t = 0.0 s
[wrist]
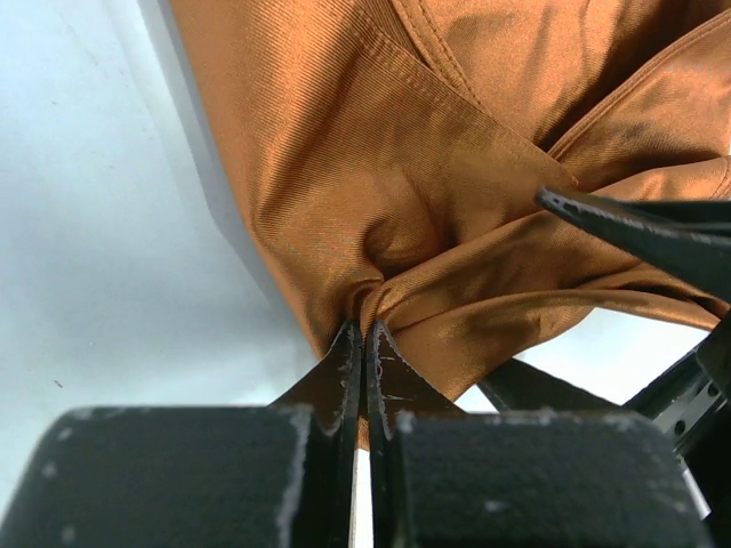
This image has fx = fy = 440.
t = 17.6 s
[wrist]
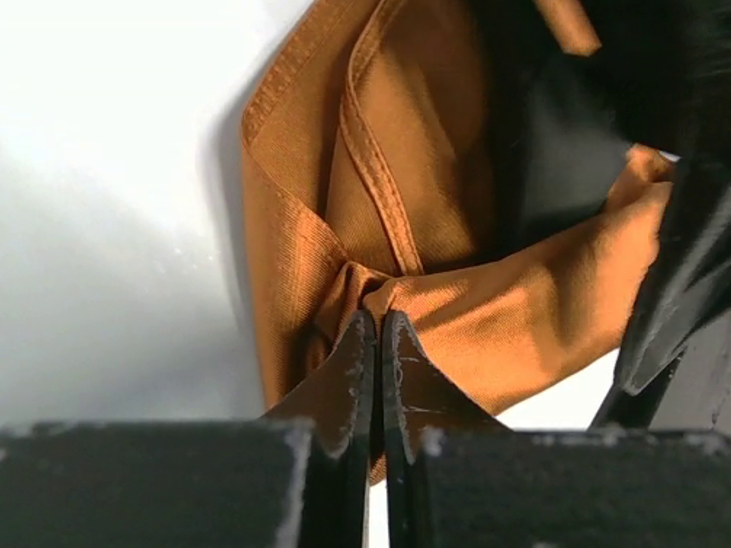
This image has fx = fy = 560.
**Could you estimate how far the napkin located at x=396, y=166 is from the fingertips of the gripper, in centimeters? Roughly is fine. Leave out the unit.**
5

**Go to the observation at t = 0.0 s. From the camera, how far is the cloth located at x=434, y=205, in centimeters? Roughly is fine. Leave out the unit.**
15

